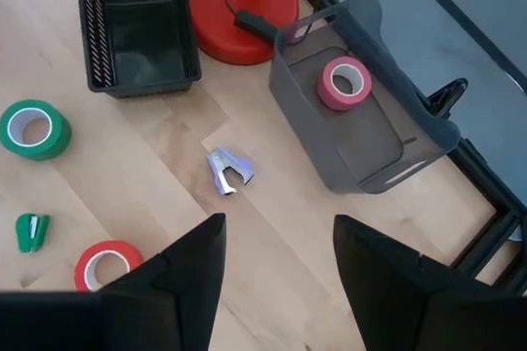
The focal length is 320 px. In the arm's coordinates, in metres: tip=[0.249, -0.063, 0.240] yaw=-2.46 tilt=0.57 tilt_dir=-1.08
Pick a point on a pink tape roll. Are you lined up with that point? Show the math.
Pink tape roll: at (344, 83)
Spot straight below the gripper: (234, 235)
Offset right in the picture ≈ 0.136 m
Offset up in the picture ≈ 0.192 m
Picture right, in the arm's axes = (cos(yaw), sin(yaw)) = (cos(-2.46), sin(-2.46)) = (-0.777, -0.630)
Picture up, in the arm's axes = (-sin(yaw), cos(yaw)) = (0.630, -0.777)
Move = offset right × picture right + offset up × picture up = 0.136 × (-0.777, -0.630) + 0.192 × (0.630, -0.777) = (0.015, -0.235) m
Target = tip + move = (0.249, -0.063) + (0.015, -0.235) = (0.264, -0.298) m
Length of the move = √(0.015² + (-0.235)²) = 0.235 m
Lined up (within 0.02 m)? 0.235 ≥ 0.02, so no
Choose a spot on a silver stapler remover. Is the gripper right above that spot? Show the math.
Silver stapler remover: at (223, 160)
Spot straight below the gripper: (234, 235)
Offset right in the picture ≈ -0.015 m
Offset up in the picture ≈ 0.083 m
Picture right, in the arm's axes = (cos(yaw), sin(yaw)) = (cos(-2.46), sin(-2.46)) = (-0.777, -0.630)
Picture up, in the arm's axes = (-sin(yaw), cos(yaw)) = (0.630, -0.777)
Move = offset right × picture right + offset up × picture up = -0.015 × (-0.777, -0.630) + 0.083 × (0.630, -0.777) = (0.064, -0.055) m
Target = tip + move = (0.249, -0.063) + (0.064, -0.055) = (0.313, -0.118) m
Length of the move = √(0.064² + (-0.055)²) = 0.084 m
Lined up (within 0.02 m)? 0.084 ≥ 0.02, so no
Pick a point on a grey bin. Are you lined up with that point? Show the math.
Grey bin: at (372, 156)
Spot straight below the gripper: (234, 235)
Offset right in the picture ≈ 0.173 m
Offset up in the picture ≈ 0.100 m
Picture right, in the arm's axes = (cos(yaw), sin(yaw)) = (cos(-2.46), sin(-2.46)) = (-0.777, -0.630)
Picture up, in the arm's axes = (-sin(yaw), cos(yaw)) = (0.630, -0.777)
Move = offset right × picture right + offset up × picture up = 0.173 × (-0.777, -0.630) + 0.100 × (0.630, -0.777) = (-0.071, -0.187) m
Target = tip + move = (0.249, -0.063) + (-0.071, -0.187) = (0.178, -0.250) m
Length of the move = √((-0.071)² + (-0.187)²) = 0.200 m
Lined up (within 0.02 m)? 0.200 ≥ 0.02, so no
